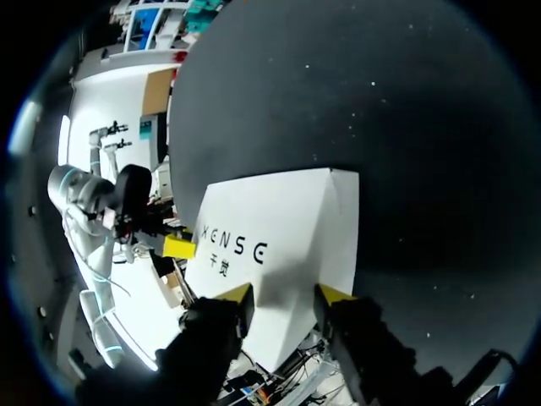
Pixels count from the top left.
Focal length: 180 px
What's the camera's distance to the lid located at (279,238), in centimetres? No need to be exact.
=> 11 cm
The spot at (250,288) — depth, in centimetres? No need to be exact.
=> 10 cm
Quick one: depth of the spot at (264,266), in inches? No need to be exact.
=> 5 in
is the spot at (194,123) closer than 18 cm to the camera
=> no
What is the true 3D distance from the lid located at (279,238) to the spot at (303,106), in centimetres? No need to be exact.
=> 12 cm
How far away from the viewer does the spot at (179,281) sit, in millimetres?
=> 2293 mm
